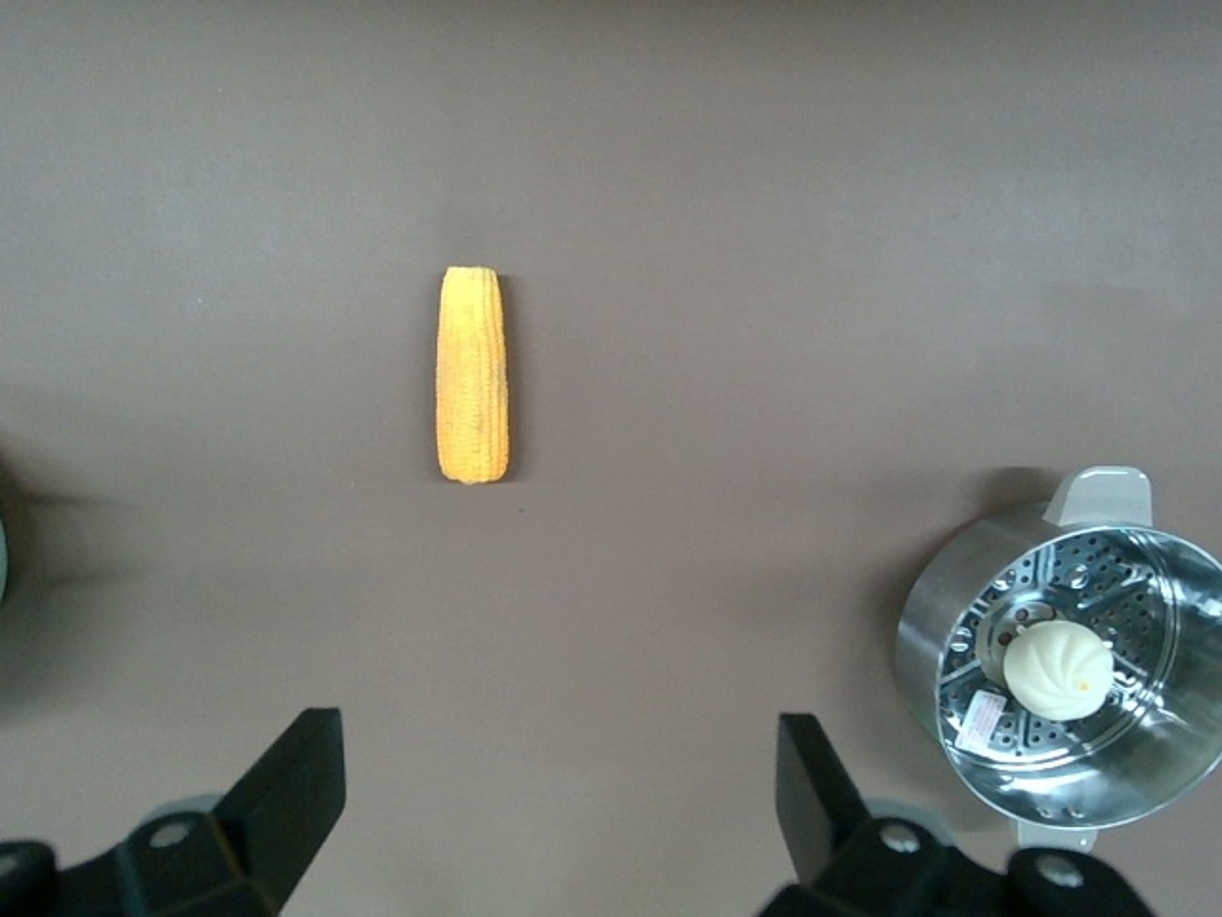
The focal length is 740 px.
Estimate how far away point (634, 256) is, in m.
0.55
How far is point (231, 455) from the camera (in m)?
0.57
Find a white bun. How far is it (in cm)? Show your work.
Location: (1054, 669)
Edge pixels: (1056, 619), (1056, 723)
Size in pixels = 723 - 619 = 104 px
Actual size ≈ 8.1 cm
Distance from the camera = focal length * actual size / size in pixels = 740 * 8.1 / 104 = 57.6 cm
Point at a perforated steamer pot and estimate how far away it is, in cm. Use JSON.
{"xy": [928, 640], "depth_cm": 56.0}
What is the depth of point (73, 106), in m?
0.52
